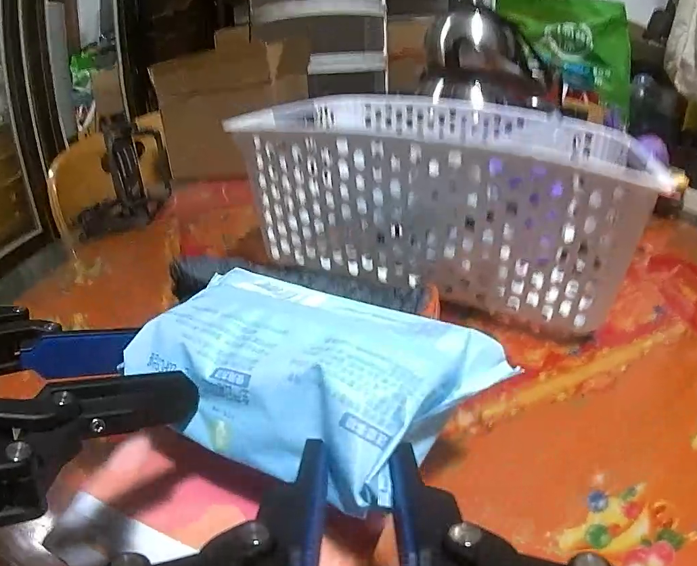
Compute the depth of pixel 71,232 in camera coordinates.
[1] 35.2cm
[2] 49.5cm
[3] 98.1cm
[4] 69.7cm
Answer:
[2]
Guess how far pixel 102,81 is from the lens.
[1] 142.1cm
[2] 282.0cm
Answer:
[1]
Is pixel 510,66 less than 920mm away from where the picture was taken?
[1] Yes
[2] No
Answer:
[1]
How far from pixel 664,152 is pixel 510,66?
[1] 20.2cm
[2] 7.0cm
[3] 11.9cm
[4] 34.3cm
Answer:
[4]
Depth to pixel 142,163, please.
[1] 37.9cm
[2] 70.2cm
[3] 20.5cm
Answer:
[2]
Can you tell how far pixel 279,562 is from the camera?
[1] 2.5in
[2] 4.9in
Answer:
[1]
